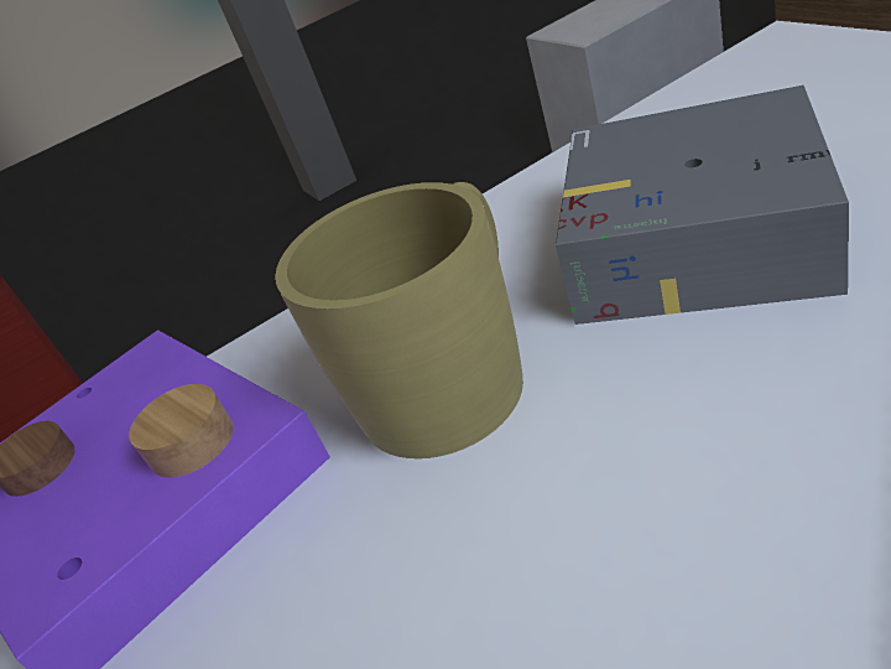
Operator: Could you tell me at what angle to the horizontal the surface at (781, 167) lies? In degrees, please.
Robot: Approximately 0°.
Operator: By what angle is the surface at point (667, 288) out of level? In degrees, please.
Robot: Approximately 90°.
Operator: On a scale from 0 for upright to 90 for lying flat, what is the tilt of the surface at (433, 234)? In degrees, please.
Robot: Approximately 1°.
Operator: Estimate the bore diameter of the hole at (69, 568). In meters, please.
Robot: Approximately 0.009 m.
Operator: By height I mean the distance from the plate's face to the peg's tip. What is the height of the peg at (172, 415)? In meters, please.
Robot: Approximately 0.015 m.
